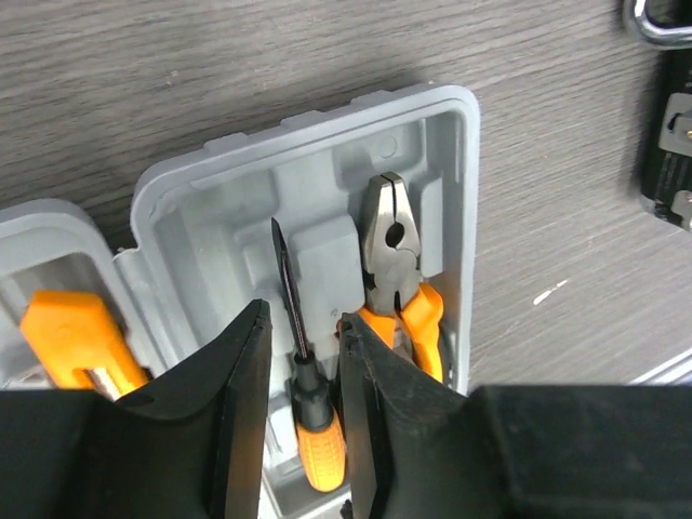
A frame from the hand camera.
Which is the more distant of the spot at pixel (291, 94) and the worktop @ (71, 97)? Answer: The spot at pixel (291, 94) is deeper.
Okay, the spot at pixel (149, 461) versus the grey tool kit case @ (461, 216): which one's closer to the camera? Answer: The spot at pixel (149, 461) is closer to the camera.
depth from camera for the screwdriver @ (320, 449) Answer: 21.4 centimetres.
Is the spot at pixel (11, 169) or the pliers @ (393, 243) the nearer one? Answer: The spot at pixel (11, 169) is the nearer one.
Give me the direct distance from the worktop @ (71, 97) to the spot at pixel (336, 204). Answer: About 8.7 centimetres apart.
